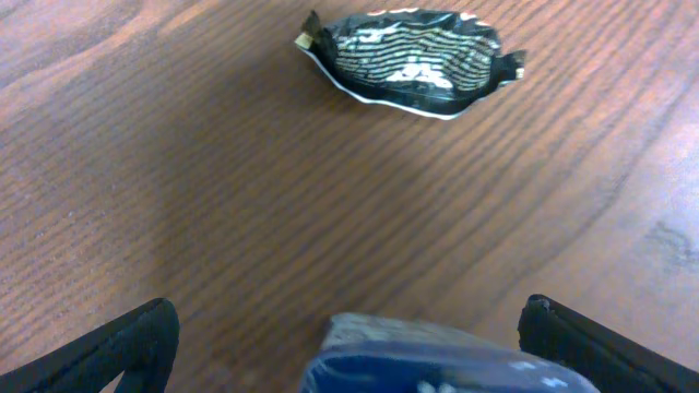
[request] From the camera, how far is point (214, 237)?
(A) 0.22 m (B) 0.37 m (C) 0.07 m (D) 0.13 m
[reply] (D)
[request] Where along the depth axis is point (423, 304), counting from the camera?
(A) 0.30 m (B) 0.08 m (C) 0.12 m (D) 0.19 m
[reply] (C)
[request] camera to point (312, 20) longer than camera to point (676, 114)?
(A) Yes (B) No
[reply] (B)
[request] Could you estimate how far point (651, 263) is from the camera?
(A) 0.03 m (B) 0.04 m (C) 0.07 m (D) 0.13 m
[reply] (D)
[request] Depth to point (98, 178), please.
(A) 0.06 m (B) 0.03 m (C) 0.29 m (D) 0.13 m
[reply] (D)
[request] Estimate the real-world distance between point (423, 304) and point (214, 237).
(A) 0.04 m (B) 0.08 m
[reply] (B)
